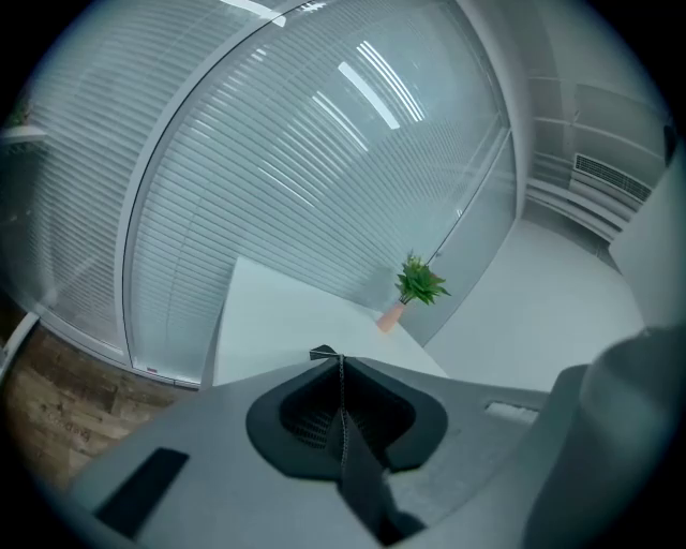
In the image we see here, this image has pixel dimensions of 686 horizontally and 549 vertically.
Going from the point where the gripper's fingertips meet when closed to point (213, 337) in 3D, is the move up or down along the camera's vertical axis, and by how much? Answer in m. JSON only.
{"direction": "down", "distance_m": 0.135}

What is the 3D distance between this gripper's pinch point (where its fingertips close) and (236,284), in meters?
0.31

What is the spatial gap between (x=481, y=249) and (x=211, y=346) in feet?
6.07

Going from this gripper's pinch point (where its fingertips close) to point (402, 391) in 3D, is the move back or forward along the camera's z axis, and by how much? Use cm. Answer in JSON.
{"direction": "back", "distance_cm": 5.0}

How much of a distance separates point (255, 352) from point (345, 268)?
0.46 meters

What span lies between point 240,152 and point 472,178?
3.595 ft

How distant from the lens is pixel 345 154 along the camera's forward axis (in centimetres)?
42.2

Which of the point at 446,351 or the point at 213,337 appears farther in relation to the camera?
the point at 446,351

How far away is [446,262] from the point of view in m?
0.95

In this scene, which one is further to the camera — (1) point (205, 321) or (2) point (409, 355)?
(2) point (409, 355)

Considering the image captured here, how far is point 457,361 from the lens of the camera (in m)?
1.37

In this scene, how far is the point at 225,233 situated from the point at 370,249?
1.639 feet

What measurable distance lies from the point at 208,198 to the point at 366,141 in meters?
0.49

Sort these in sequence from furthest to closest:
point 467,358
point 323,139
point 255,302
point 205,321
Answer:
point 467,358, point 205,321, point 323,139, point 255,302

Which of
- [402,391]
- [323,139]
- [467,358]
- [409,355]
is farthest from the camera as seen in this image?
[467,358]

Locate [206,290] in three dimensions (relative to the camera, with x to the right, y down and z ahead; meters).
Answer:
(-0.436, 0.050, 0.424)

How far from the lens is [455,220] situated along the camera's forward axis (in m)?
0.79

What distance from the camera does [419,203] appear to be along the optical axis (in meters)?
0.62

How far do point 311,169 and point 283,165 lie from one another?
0.258 ft

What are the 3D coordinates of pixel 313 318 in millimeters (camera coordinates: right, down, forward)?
(-75, 112, 394)

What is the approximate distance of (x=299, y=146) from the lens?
364 mm

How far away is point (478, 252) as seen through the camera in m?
1.15

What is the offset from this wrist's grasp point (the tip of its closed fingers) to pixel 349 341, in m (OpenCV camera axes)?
(0.010, 0.123, 0.295)

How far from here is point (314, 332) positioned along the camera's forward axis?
1.138 feet

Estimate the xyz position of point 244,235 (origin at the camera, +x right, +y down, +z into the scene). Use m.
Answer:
(-0.282, -0.112, 0.416)

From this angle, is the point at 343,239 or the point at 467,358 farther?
the point at 467,358

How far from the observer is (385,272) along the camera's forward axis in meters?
0.73
